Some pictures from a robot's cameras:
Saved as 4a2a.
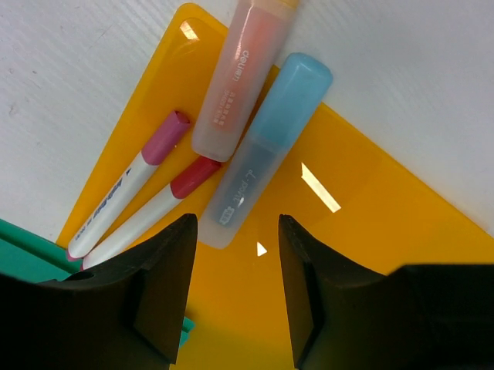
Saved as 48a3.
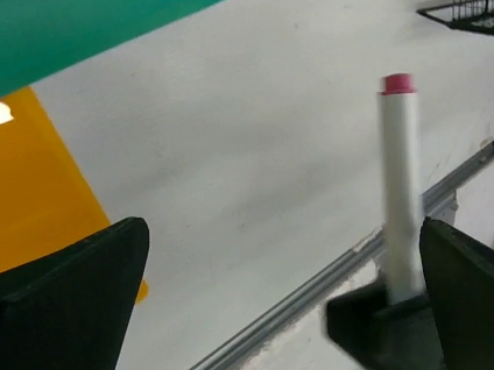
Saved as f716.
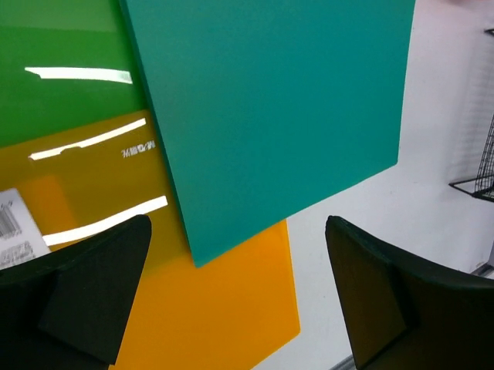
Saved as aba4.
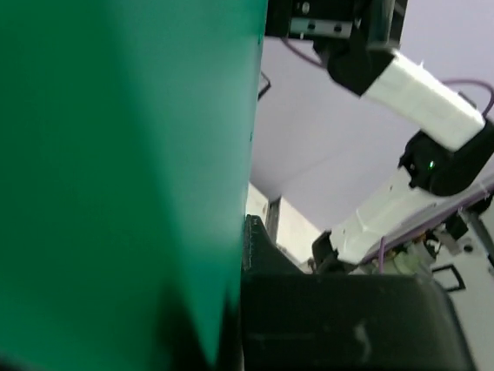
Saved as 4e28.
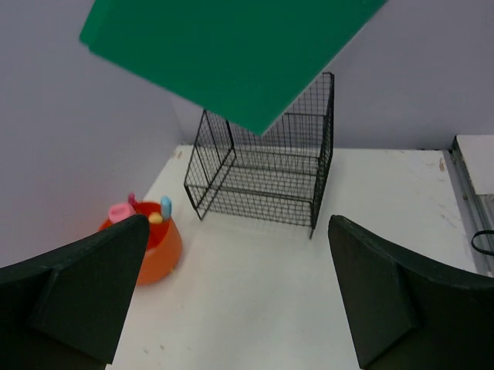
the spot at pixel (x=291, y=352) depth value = 45.4 centimeters
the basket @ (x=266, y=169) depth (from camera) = 75.7 centimeters
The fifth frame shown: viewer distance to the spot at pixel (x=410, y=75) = 64.9 centimeters
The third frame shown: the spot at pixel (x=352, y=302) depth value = 11.2 centimeters
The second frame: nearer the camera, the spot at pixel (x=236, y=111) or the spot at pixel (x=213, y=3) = the spot at pixel (x=213, y=3)
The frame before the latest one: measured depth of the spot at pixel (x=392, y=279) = 3.4 centimeters
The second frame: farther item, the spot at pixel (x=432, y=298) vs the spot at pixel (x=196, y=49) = the spot at pixel (x=196, y=49)
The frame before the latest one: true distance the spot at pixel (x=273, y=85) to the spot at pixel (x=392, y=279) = 81.3 centimeters
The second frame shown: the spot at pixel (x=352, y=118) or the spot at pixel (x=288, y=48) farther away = the spot at pixel (x=352, y=118)
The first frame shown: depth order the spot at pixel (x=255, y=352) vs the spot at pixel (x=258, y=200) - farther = the spot at pixel (x=255, y=352)
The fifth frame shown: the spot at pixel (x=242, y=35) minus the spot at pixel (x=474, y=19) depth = -22.3 centimeters
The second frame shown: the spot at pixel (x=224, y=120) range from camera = 33.4 centimeters
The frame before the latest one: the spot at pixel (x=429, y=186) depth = 47.8 centimeters
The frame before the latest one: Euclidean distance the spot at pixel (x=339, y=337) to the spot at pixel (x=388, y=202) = 55.1 centimeters
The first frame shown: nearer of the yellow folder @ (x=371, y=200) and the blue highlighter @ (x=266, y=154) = the blue highlighter
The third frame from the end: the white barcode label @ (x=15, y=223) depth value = 17.9 centimeters
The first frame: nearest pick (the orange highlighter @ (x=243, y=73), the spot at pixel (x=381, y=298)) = the spot at pixel (x=381, y=298)
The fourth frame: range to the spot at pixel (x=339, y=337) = 3.0 centimeters
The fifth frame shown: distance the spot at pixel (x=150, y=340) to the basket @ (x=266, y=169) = 44.7 centimeters
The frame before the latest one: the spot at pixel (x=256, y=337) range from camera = 3.2 centimeters
